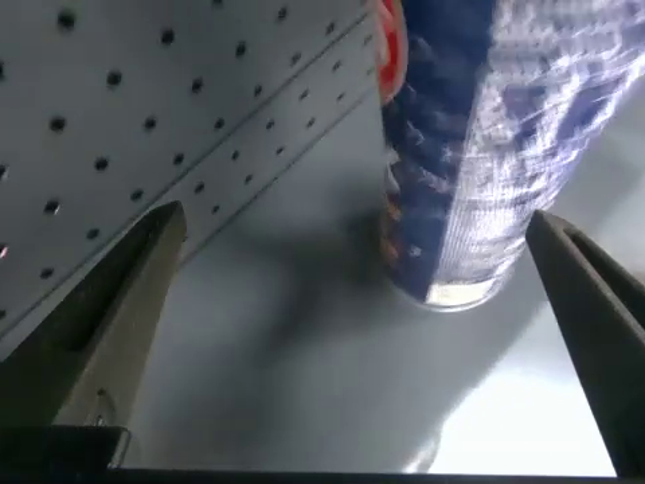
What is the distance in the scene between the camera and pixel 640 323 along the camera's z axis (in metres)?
0.09

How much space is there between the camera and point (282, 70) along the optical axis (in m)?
0.20

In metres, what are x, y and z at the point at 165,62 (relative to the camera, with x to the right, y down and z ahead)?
(-0.056, -0.065, 0.159)

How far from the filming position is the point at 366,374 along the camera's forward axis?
215 millimetres

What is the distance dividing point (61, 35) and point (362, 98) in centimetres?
17.0

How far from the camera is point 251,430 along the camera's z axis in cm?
21.0

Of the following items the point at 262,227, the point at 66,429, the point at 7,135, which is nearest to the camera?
the point at 66,429

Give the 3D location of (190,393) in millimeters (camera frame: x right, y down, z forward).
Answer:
(-66, 76, 219)

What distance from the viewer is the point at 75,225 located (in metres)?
0.18

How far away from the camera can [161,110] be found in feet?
0.56

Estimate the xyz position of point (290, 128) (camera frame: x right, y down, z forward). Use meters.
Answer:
(-0.017, -0.060, 0.234)

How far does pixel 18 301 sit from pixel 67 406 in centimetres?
14.4

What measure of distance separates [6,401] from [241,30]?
0.15 meters

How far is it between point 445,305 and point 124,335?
0.16 meters

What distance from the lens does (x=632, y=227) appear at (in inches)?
9.09

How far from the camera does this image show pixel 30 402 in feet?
0.22

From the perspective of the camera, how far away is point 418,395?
20.9 cm

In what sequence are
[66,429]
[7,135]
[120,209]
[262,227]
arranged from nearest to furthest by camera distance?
[66,429] → [7,135] → [120,209] → [262,227]

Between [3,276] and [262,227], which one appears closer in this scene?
[3,276]

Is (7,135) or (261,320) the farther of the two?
(261,320)

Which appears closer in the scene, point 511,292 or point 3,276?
point 3,276

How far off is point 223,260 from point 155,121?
0.09 m

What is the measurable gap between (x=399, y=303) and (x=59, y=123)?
166 millimetres
